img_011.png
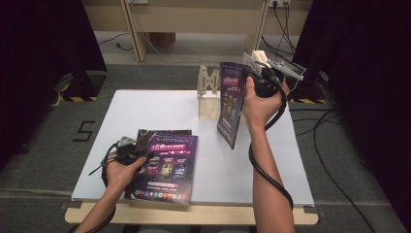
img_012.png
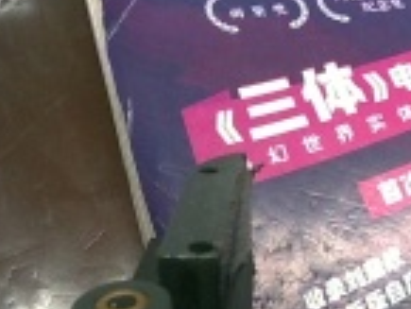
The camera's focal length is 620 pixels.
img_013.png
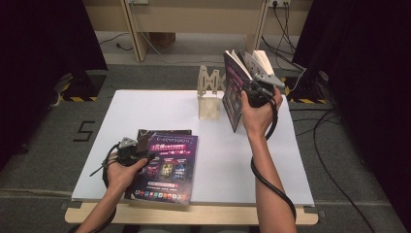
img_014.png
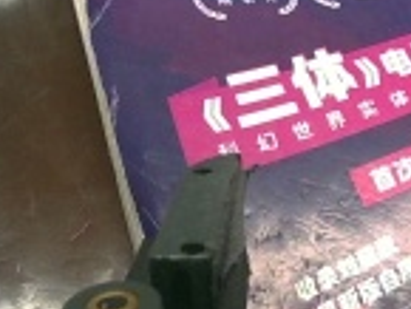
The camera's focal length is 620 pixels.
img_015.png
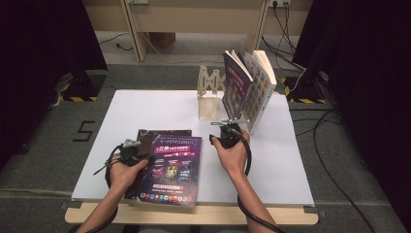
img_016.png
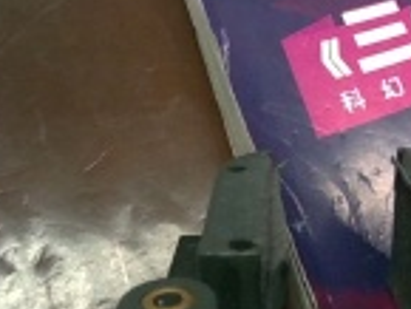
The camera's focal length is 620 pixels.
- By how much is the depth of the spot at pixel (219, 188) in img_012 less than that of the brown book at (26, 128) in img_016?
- 32 millimetres.
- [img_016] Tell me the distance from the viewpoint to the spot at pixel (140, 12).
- 140 millimetres.
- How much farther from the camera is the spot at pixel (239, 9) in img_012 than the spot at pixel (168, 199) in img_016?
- 54 millimetres.
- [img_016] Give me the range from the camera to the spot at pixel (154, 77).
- 133 millimetres.
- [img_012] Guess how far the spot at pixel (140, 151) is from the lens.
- 149 millimetres.
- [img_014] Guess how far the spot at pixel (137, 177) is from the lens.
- 144 millimetres.
